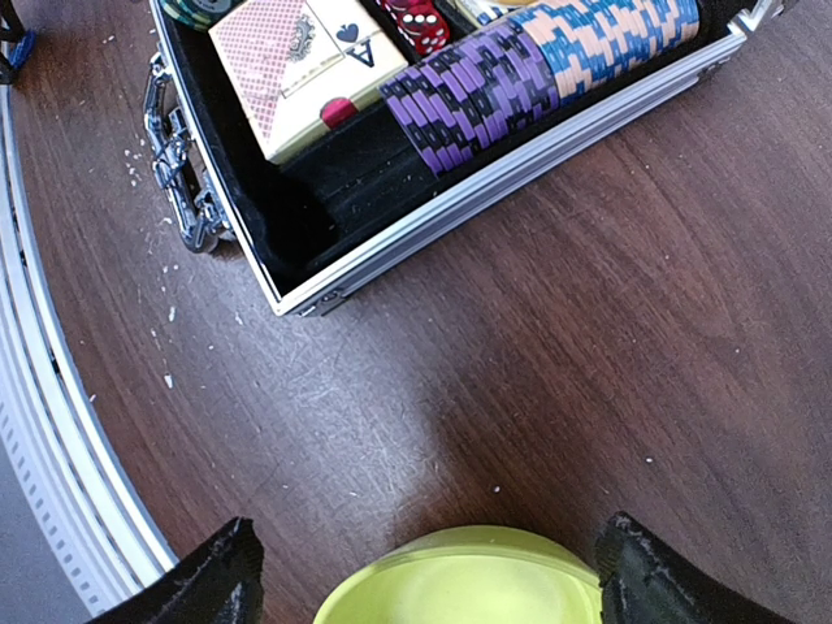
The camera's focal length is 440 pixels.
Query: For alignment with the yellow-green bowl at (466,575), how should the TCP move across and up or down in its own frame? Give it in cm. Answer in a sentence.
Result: Go 1.6cm to the right and 7.3cm down.
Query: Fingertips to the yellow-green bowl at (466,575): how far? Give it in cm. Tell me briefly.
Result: Around 8.3cm, I'd say.
